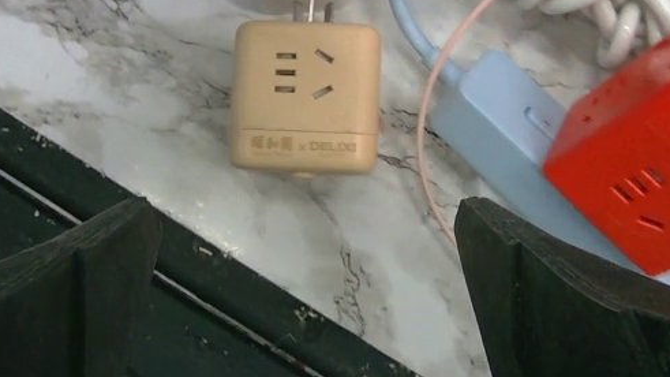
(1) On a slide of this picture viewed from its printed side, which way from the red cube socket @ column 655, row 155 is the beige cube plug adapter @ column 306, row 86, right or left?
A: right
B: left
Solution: B
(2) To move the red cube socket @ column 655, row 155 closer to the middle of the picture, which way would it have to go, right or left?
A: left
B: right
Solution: A
